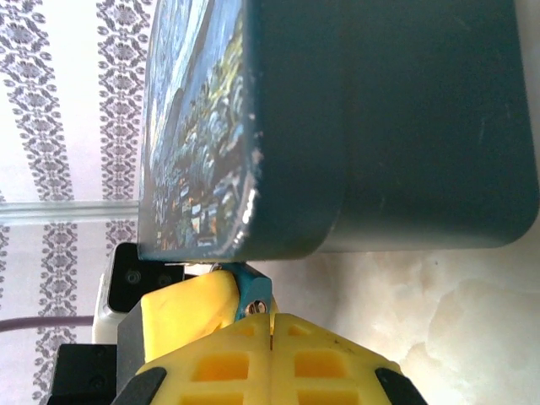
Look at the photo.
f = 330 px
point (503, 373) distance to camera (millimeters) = 95
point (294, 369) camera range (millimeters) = 65
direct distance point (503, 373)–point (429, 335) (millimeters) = 24
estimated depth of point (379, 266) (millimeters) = 137
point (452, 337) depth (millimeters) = 109
